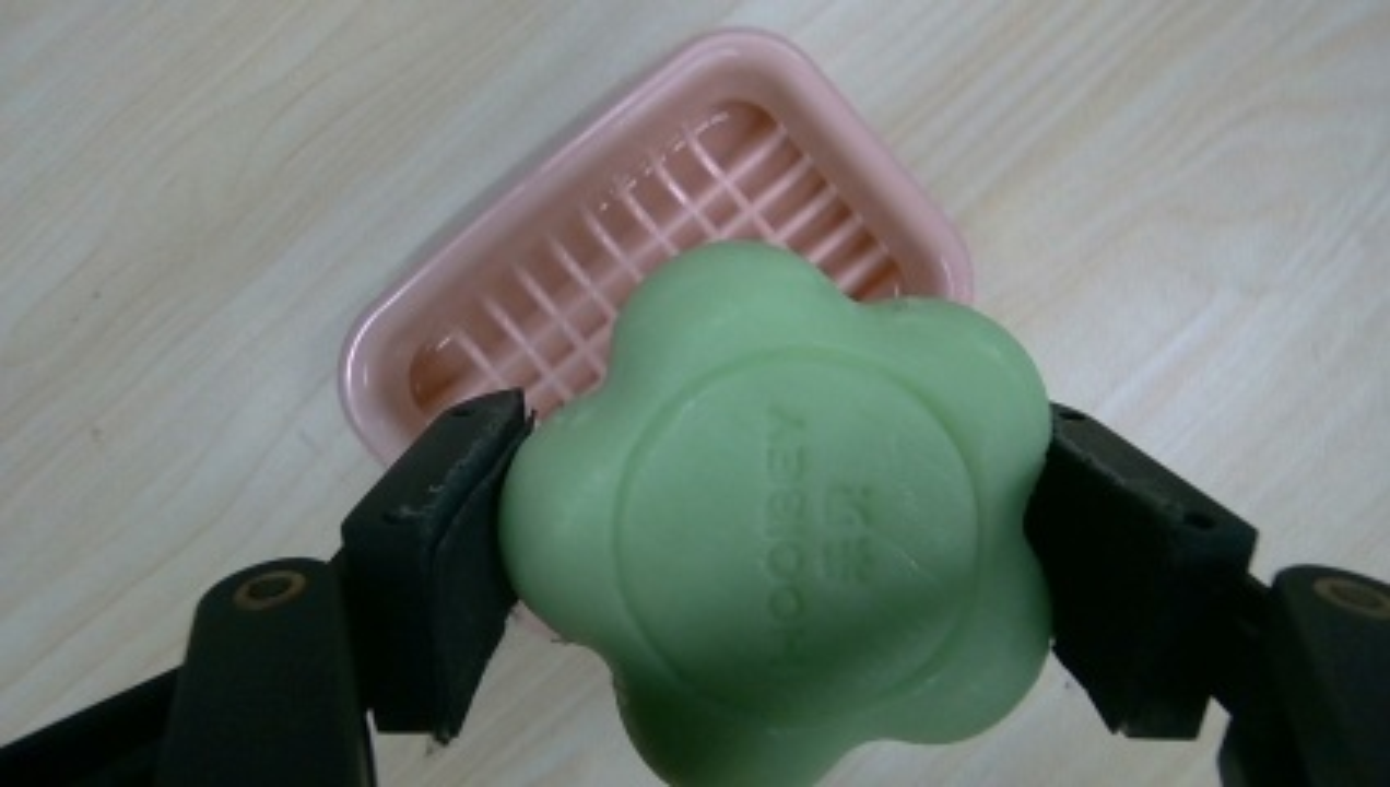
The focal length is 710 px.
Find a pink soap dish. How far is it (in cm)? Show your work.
Pixel: (732, 152)
Edges: (384, 293), (887, 153)
Span in the image = √((887 − 384)² + (293 − 153)²) = 522 px
Actual span ≈ 11.0 cm
Depth = focal length × actual span / span in the image = 710 × 11.0 / 522 = 15.0 cm
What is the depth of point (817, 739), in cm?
7.5
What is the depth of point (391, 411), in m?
0.151
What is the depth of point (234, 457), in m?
0.174
